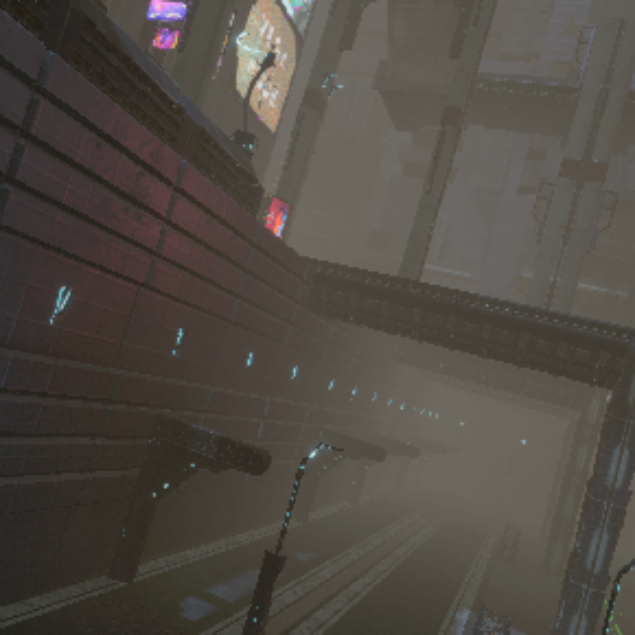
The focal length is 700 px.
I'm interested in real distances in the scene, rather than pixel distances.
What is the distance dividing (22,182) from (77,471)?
796 cm

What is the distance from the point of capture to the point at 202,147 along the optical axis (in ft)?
67.5

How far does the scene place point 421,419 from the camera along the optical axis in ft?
241

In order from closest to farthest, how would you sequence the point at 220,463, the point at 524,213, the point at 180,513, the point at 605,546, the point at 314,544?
1. the point at 220,463
2. the point at 180,513
3. the point at 605,546
4. the point at 314,544
5. the point at 524,213

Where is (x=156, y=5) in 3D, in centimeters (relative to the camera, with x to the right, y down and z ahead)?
(-754, -1454, 3130)

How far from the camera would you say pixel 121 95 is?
16.3 m

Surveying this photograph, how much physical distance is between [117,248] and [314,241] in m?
54.6

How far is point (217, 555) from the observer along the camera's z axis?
26020mm

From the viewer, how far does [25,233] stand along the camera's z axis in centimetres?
1337

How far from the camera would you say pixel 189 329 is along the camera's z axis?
70.9 feet

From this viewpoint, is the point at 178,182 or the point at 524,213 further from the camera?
the point at 524,213

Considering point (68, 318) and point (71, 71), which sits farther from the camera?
point (68, 318)

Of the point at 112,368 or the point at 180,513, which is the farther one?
the point at 180,513

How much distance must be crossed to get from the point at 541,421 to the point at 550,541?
39212 millimetres

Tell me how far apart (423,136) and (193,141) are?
43740 millimetres

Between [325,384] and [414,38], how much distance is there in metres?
20.9

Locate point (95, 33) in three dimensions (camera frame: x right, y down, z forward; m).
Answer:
(-4.95, -6.31, 14.75)

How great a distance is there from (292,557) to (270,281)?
38.1ft

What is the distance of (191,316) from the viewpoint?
21.5 m

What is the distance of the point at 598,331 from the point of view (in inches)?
1083

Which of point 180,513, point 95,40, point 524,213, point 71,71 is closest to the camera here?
point 71,71

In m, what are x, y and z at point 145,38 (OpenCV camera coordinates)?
(-8.04, -13.00, 31.24)

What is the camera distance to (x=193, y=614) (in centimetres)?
1959
